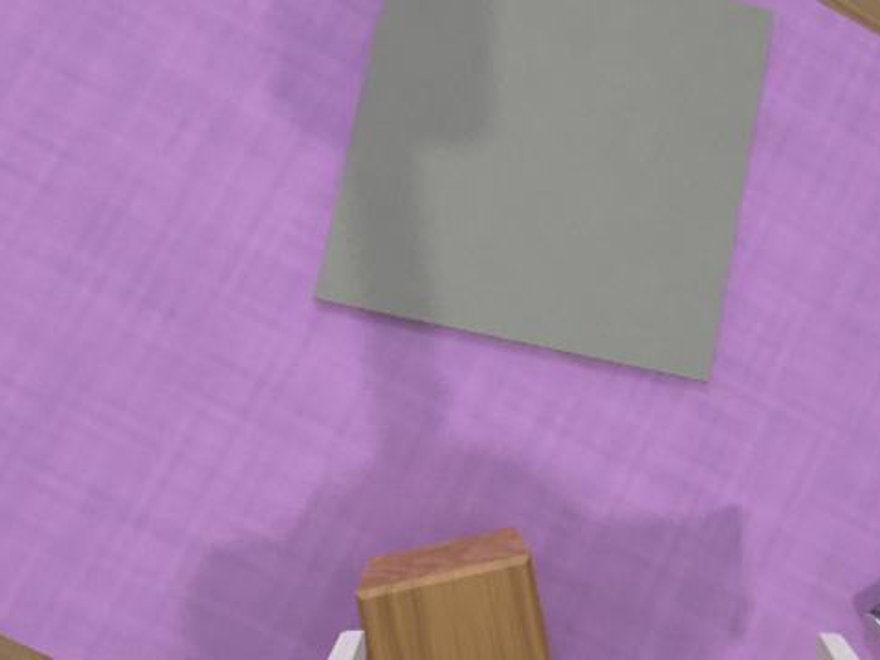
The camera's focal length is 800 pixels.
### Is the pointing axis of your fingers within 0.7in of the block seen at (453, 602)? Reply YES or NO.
NO.

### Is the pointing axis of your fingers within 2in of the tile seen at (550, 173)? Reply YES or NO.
NO.

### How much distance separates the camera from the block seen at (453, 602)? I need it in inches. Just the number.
7

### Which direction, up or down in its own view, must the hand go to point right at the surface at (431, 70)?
up

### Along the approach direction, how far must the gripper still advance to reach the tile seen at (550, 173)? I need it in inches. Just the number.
3

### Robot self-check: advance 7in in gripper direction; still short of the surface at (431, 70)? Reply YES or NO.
NO.

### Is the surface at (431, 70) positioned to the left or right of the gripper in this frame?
left

